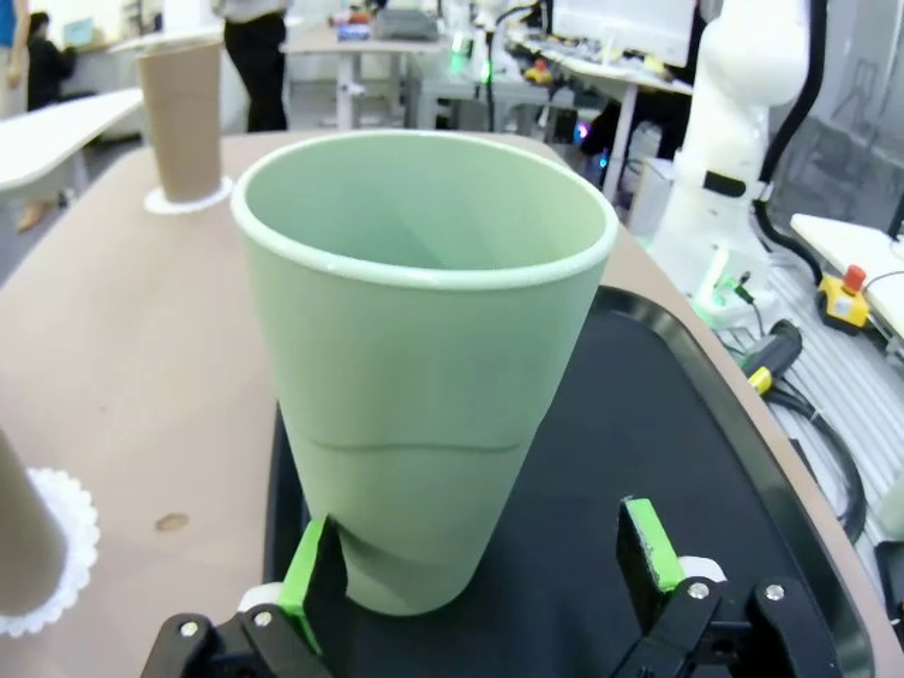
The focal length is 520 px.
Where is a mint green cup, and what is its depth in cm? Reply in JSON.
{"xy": [438, 352], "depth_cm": 8.2}
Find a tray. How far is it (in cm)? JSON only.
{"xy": [644, 420], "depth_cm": 27.9}
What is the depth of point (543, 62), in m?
1.86
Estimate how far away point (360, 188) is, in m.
0.14
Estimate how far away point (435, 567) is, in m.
0.16
